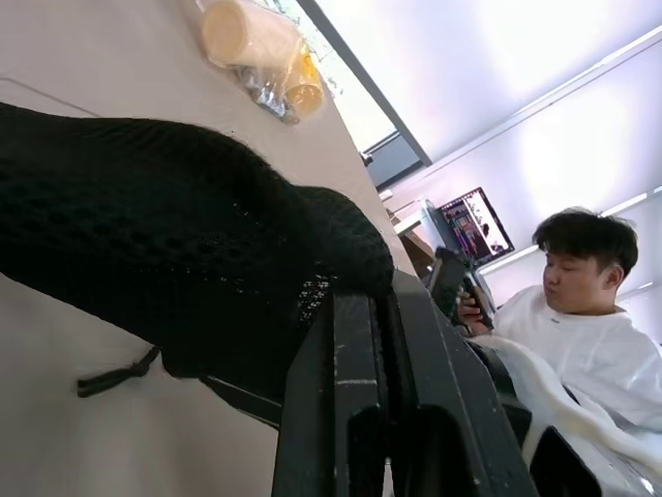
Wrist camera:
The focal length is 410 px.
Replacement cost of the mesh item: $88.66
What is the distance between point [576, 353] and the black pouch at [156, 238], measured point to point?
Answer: Roughly 103.6cm.
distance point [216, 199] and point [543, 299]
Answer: The distance is about 106.6cm.
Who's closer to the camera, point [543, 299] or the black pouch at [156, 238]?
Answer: The black pouch at [156, 238] is closest.
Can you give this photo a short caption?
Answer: A gripper reaches a black mesh item while a person in white looks down nearby.
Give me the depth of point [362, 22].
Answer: It's about 87.1cm away.
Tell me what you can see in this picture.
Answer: A dark gripper is at a black mesh item on a pale surface, with a clear plastic bag of things near the edge, and a dark-haired person in a white top holding a dark device near a lit screen.
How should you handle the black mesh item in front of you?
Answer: Grip the fabric gently but firmly.
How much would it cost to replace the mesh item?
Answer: Replacing it would cost $88.66.
